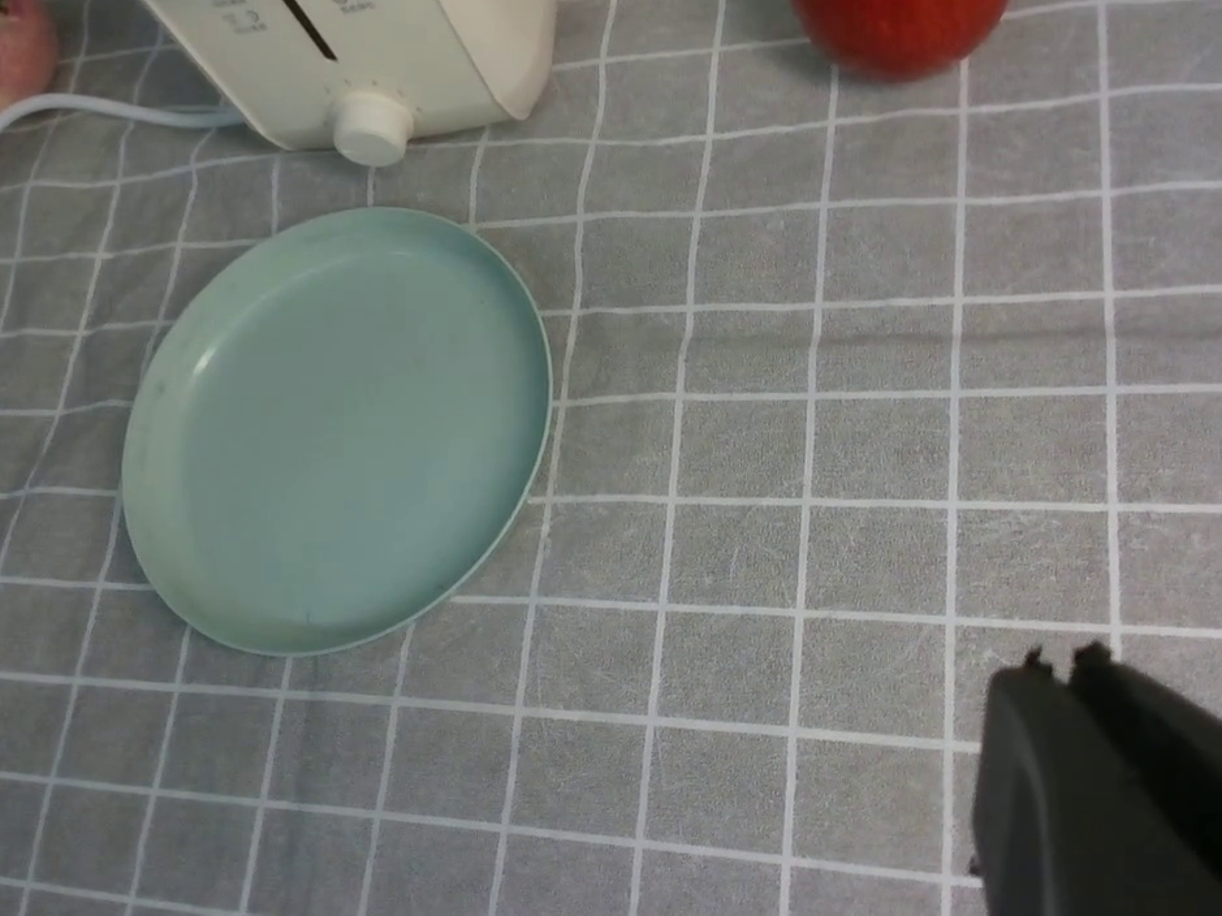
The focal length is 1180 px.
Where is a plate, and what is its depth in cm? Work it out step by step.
Pixel: (340, 430)
Endpoints: (185, 621), (487, 243)
Size in the image = sqrt((487 - 185)**2 + (621 - 243)**2) = 484 px
Actual size ~ 18.9 cm
Distance = focal length * actual size / size in the image = 1180 * 18.9 / 484 = 46.1 cm
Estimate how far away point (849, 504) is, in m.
0.40
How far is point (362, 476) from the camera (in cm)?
46.8
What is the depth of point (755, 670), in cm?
39.5
